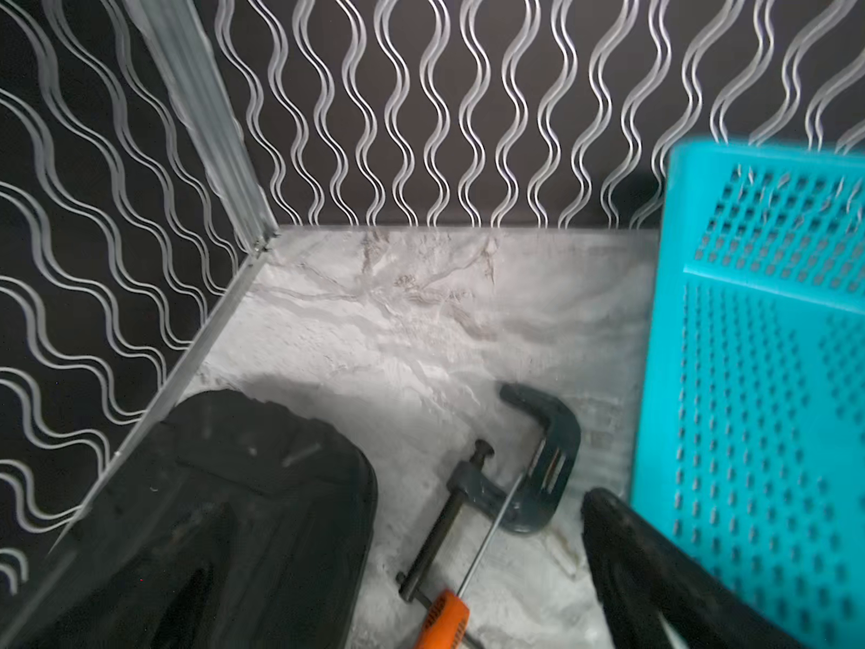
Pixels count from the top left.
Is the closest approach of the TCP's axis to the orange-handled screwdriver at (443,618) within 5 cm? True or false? false
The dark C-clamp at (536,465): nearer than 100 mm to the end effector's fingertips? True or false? false
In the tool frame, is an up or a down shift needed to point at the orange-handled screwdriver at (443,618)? down
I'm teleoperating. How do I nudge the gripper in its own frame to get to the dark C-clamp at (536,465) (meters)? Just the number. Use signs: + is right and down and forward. (0.08, 0.10, 0.10)
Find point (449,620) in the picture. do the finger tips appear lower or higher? higher
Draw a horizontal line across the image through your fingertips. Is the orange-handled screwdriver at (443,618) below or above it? below
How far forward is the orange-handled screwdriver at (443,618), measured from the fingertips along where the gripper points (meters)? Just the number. 0.03
